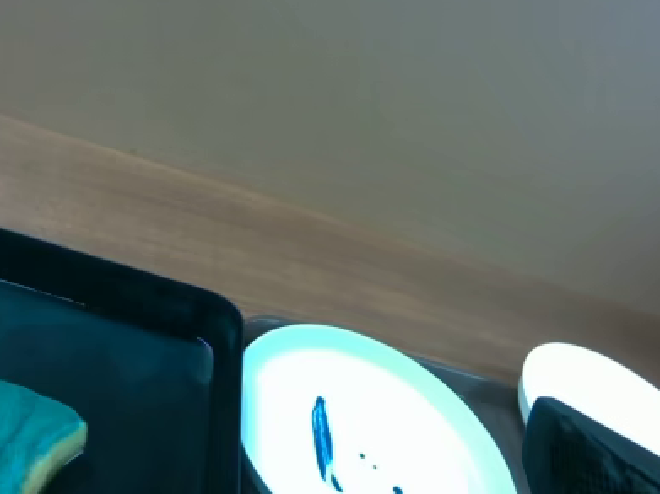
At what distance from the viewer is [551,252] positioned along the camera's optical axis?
0.752 m

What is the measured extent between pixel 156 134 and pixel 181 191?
7.4 centimetres

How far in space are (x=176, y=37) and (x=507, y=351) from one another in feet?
1.457

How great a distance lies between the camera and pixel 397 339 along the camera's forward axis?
1.604 ft

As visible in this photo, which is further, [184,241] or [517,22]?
[517,22]

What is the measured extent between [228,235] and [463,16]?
321 millimetres

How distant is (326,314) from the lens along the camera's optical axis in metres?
0.473

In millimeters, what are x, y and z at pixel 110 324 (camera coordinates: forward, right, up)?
(343, -143, -51)

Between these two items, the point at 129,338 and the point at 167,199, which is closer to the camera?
the point at 129,338

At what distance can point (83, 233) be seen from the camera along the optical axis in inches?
16.52

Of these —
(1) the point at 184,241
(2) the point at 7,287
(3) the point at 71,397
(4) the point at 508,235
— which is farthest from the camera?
(4) the point at 508,235

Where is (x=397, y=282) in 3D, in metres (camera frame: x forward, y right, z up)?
(0.587, 0.068, -0.037)

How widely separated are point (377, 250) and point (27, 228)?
1.214ft

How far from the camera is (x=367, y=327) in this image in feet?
1.585

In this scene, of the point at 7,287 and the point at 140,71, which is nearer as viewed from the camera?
the point at 7,287

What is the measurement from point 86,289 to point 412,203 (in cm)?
42.8

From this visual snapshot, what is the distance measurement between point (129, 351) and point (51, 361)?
48mm

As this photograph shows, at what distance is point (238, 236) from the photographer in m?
0.524

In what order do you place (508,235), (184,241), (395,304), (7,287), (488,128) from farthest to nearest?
(508,235) > (488,128) > (395,304) > (184,241) > (7,287)

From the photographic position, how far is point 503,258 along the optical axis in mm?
743

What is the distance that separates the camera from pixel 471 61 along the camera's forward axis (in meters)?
0.592

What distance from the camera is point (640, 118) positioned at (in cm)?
66.9

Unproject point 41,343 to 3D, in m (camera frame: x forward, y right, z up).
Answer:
(0.304, -0.170, -0.057)
